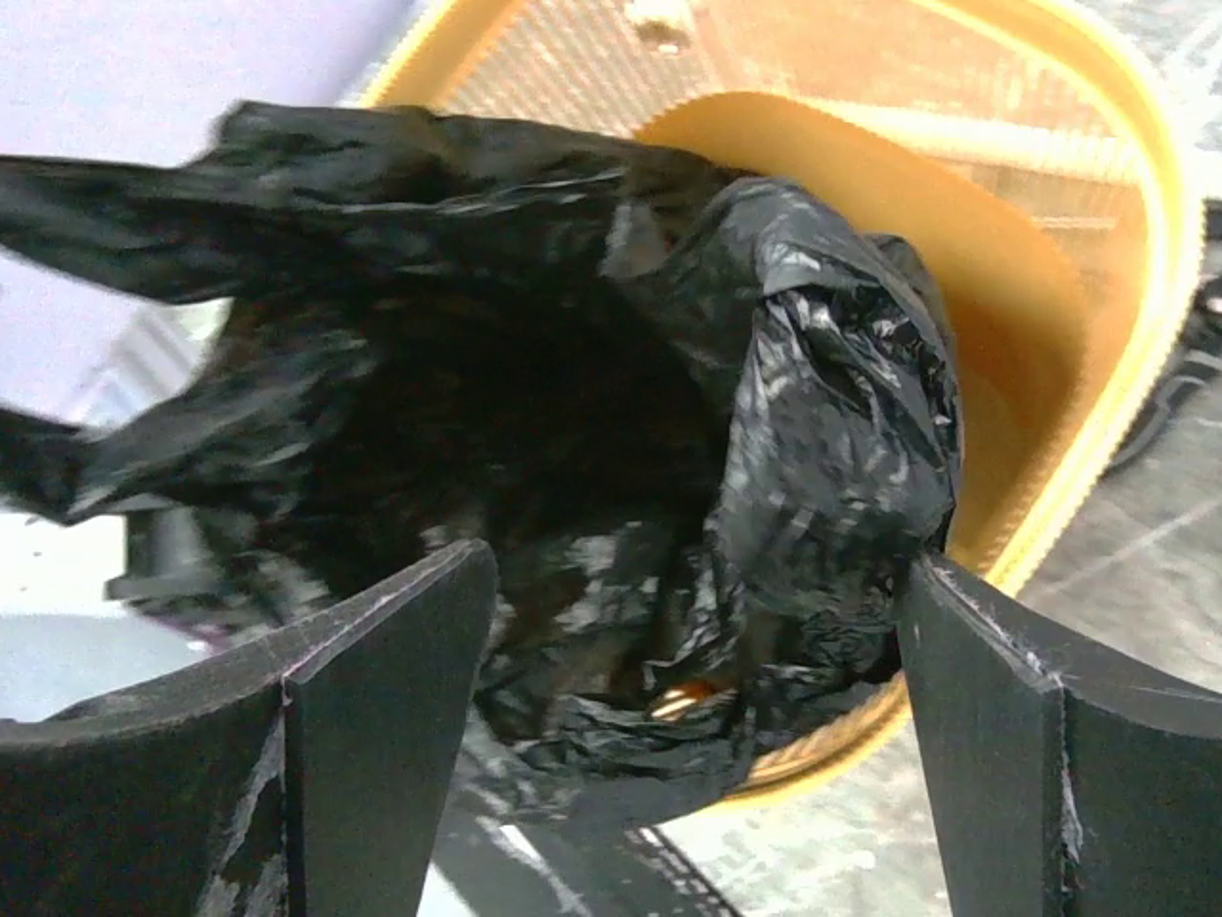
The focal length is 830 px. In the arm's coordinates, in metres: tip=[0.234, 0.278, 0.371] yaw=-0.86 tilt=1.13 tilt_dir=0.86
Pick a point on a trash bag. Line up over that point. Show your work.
Trash bag: at (577, 354)
Where the gripper would land: (901, 623)
Error right in the image ≈ -0.062 m
Error up in the image ≈ 0.071 m
Image right, in the arm's axes = (cos(yaw), sin(yaw)) = (cos(-0.86), sin(-0.86)) = (0.652, -0.758)
Image up, in the arm's axes = (-sin(yaw), cos(yaw)) = (0.758, 0.652)
Move = error right · image right + error up · image up = -0.062 · (0.652, -0.758) + 0.071 · (0.758, 0.652) = (0.013, 0.093) m
Target = tip + move = (0.234, 0.278) + (0.013, 0.093) = (0.247, 0.371) m
Length of the move = √(0.013² + 0.093²) = 0.094 m
Lined up before the move (within 0.02 m)? 0.094 ≥ 0.02, so no
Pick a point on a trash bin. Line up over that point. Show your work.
Trash bin: at (1028, 182)
Where the gripper would land: (901, 623)
Error right in the image ≈ 0.073 m
Error up in the image ≈ 0.140 m
Image right, in the arm's axes = (cos(yaw), sin(yaw)) = (cos(-0.86), sin(-0.86)) = (0.652, -0.758)
Image up, in the arm's axes = (-sin(yaw), cos(yaw)) = (0.758, 0.652)
Move = error right · image right + error up · image up = 0.073 · (0.652, -0.758) + 0.140 · (0.758, 0.652) = (0.154, 0.036) m
Target = tip + move = (0.234, 0.278) + (0.154, 0.036) = (0.388, 0.314) m
Length of the move = √(0.154² + 0.036²) = 0.158 m
Lined up before the move (within 0.02 m)? 0.158 ≥ 0.02, so no
